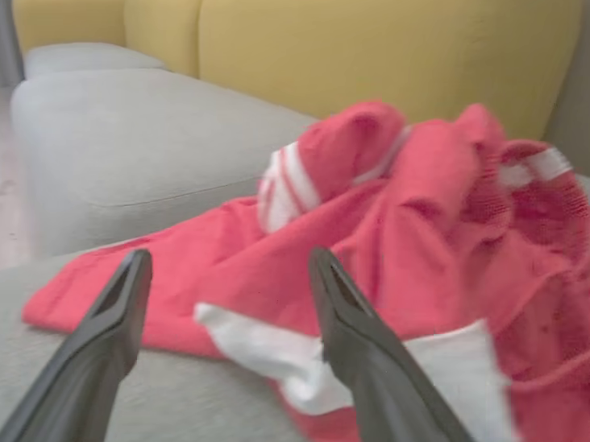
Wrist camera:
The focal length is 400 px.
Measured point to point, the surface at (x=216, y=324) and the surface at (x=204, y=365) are 1.4 in apart.
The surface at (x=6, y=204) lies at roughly 43.3 in from the camera.
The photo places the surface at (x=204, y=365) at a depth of 7.8 in.
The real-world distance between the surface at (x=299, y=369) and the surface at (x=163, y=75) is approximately 48.7 in.
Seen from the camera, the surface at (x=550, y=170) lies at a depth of 9.0 in.
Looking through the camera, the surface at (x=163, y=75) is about 47.5 in away.
